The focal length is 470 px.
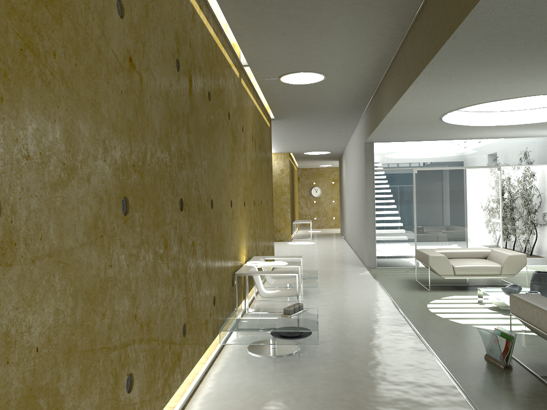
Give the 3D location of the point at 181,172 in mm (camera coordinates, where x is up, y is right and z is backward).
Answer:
(234, -662, -3425)

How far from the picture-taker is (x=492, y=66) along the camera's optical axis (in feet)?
14.8

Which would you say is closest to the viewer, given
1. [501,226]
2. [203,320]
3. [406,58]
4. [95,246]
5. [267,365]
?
[95,246]

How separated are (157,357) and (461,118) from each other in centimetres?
691

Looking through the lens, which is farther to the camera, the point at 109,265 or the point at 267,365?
the point at 267,365

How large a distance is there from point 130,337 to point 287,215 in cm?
1515

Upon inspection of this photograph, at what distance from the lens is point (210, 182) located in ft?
14.3

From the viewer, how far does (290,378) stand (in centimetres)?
390

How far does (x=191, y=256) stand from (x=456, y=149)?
26.2 ft

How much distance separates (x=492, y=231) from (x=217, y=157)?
24.4 ft

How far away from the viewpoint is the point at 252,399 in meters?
3.51

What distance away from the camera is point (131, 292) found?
245cm

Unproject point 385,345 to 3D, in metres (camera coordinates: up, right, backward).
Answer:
(-1.40, 1.11, -4.72)

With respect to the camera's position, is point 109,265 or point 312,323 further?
point 312,323

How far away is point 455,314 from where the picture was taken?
5.91m

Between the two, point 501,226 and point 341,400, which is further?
point 501,226

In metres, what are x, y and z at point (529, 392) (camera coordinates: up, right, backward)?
(-1.39, 1.90, -3.51)

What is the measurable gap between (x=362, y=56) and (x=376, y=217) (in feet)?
15.6

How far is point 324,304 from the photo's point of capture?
6.70 m

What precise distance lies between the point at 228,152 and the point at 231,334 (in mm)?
1966

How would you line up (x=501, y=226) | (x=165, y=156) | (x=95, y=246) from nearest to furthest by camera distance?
(x=95, y=246) → (x=165, y=156) → (x=501, y=226)

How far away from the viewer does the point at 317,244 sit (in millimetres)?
16001

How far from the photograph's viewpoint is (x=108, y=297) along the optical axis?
2179 millimetres
